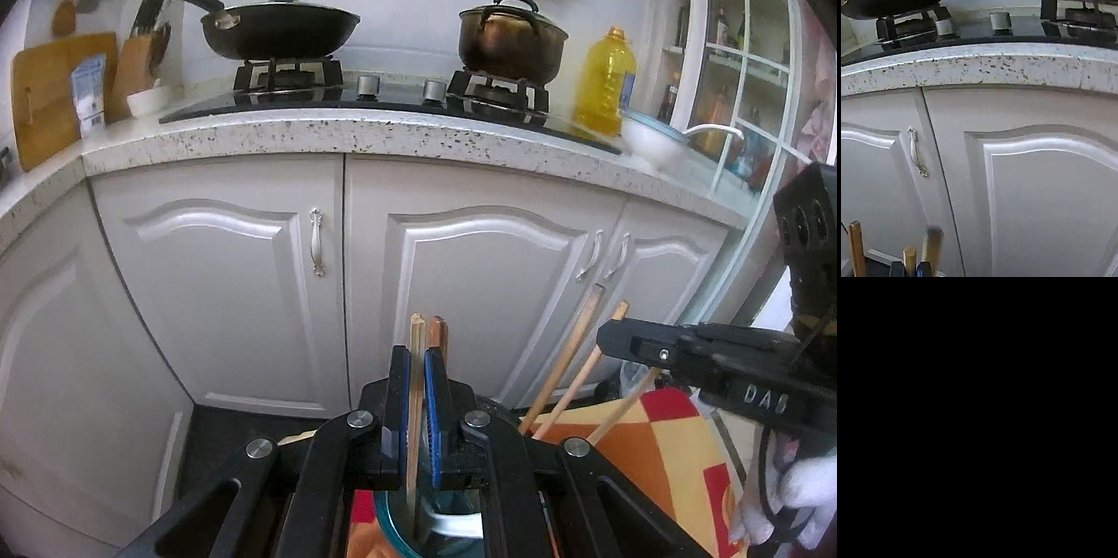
- Which is closer: the spot at pixel (1083, 262), the spot at pixel (1086, 52)?
- the spot at pixel (1086, 52)
- Which is closer: the spot at pixel (903, 154), the spot at pixel (1099, 117)?
- the spot at pixel (1099, 117)
- Which is closer: the spot at pixel (1108, 76), the spot at pixel (923, 56)?
- the spot at pixel (1108, 76)
- The spot at pixel (903, 154) from the spot at pixel (1099, 117), distance? Roughly is fine.
- 358 millimetres
- Does the gap between the lens and the spot at pixel (999, 154) exceed 970 millimetres? (yes/no)
- no
